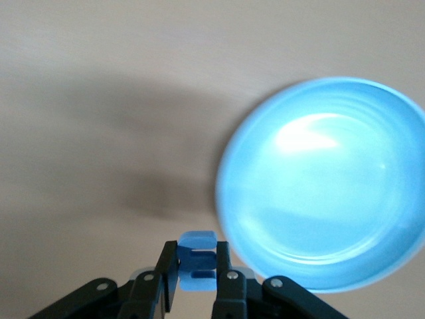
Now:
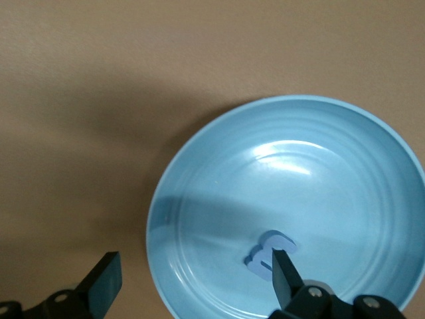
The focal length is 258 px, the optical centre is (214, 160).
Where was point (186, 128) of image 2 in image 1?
[242, 110]
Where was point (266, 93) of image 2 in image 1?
[305, 78]
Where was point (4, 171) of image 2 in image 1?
[101, 154]
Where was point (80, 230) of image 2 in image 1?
[160, 198]
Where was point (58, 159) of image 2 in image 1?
[142, 141]
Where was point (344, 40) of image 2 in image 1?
[367, 30]
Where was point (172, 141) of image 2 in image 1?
[231, 121]
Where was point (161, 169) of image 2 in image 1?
[223, 145]
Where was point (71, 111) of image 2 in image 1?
[151, 103]
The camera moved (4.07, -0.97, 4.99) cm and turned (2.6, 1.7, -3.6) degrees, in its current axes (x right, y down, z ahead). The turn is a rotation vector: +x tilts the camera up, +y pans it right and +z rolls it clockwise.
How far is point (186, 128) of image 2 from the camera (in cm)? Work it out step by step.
Same point in image 1: (242, 110)
Lens distortion: small
With the camera's turn undone = (242, 110) rotated by (-2.6, -1.7, 3.6) degrees = (237, 124)
Parallax in x = 237 - 186 = 51 px
Pixels from centre = 237 - 214 = 23 px
Depth = (focal length * move right - pixels from centre * move ahead) / parallax = (258 * 4.07 - 23 * 4.99) / 51 = (1050.06 - 114.77) / 51 = 935.29 / 51 = 18.3 cm
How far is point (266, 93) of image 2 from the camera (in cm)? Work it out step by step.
Same point in image 1: (305, 78)
Lens distortion: small
With the camera's turn undone = (305, 78) rotated by (-2.6, -1.7, 3.6) degrees = (300, 97)
Parallax in x = 300 - 266 = 34 px
Pixels from centre = 300 - 214 = 86 px
Depth = (focal length * move right - pixels from centre * move ahead) / parallax = (258 * 4.07 - 86 * 4.99) / 34 = (1050.06 - 429.14) / 34 = 620.92 / 34 = 18.3 cm
